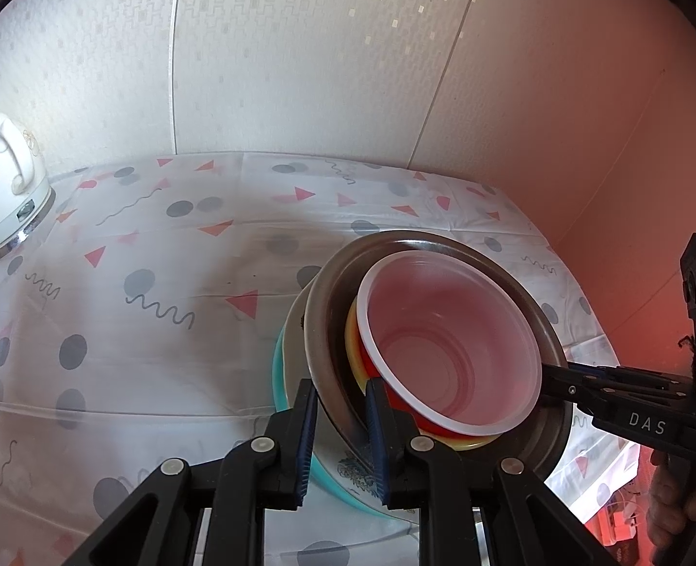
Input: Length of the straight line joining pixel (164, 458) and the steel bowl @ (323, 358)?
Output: 12.5 cm
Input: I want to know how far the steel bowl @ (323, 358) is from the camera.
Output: 12.2 cm
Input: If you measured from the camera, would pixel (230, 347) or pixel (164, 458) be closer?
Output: pixel (164, 458)
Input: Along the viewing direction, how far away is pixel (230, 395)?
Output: 17.2 cm
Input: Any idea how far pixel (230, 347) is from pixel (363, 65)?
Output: 40.2 cm
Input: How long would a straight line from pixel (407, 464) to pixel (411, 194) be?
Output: 37.5 cm
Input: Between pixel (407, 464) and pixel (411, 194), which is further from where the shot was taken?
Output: pixel (411, 194)
